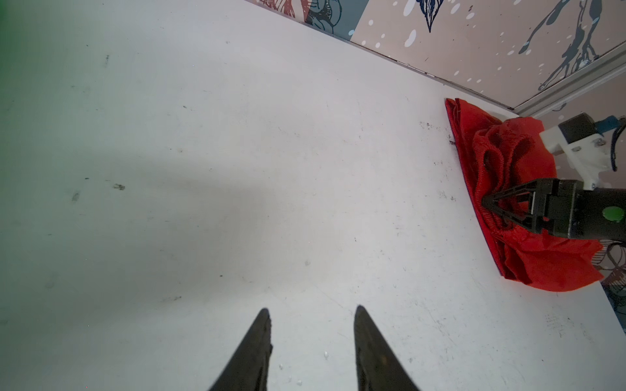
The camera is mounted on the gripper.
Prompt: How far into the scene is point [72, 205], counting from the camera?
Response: approx. 14.8 centimeters

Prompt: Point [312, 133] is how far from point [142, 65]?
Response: approx. 17.3 centimeters

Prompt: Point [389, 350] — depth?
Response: approx. 6.9 centimeters

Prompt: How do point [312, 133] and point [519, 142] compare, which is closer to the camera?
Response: point [312, 133]

